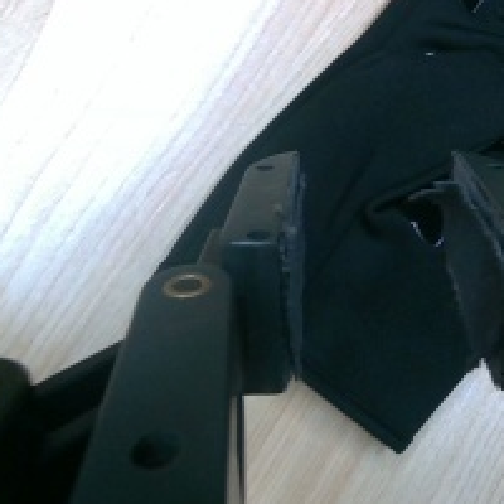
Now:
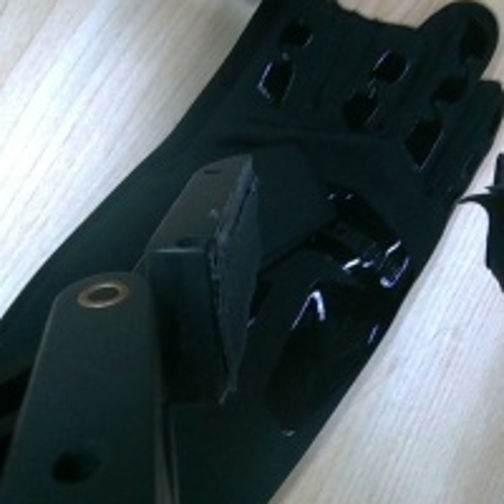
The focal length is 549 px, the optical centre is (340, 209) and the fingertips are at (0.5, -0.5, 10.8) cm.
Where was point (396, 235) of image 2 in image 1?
out of view
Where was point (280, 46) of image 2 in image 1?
out of view
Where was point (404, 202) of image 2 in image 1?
out of view
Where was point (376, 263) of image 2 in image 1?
out of view
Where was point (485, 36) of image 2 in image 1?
out of view
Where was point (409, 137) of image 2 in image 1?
out of view
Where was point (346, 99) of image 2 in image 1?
out of view
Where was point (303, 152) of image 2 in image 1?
[496, 59]
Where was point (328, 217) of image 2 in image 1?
out of view
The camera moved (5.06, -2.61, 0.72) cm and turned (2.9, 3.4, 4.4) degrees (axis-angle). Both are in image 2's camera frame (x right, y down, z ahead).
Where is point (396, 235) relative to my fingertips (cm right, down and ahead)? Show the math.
Match in image 1: out of view, so can't triangulate
Depth ≈ 18.2 cm
Right of the camera = (x − centre x) × depth / focal length = (396 − 340) × 18.2 / 549 = 1.9 cm
Down from the camera = (y − centre y) × depth / focal length = (235 − 209) × 18.2 / 549 = 0.9 cm
From the fingertips = (right, down, depth) − fingertips = (1.9, 0.9, 18.2) − (0.5, -0.5, 10.8) = (1.4, 1.4, 7.4) cm
If I closed now, would that point be between the fingertips? no
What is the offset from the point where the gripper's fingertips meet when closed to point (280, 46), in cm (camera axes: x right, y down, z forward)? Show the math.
Match in image 1: out of view, so can't triangulate
Depth ≈ 18.9 cm
Right of the camera = (x − centre x) × depth / focal length = (280 − 340) × 18.9 / 549 = -2.1 cm
Down from the camera = (y − centre y) × depth / focal length = (46 − 209) × 18.9 / 549 = -5.6 cm
From the fingertips = (right, down, depth) − fingertips = (-2.1, -5.6, 18.9) − (0.5, -0.5, 10.8) = (-2.6, -5.1, 8.1) cm
If I closed now, would that point be between the fingertips? no
